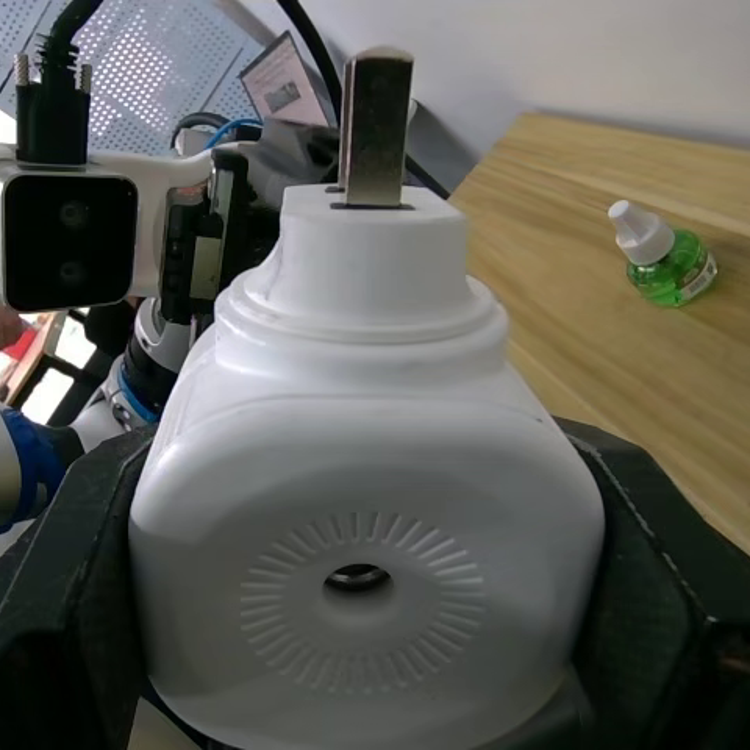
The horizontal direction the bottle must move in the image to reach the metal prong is left.
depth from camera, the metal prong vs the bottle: closer
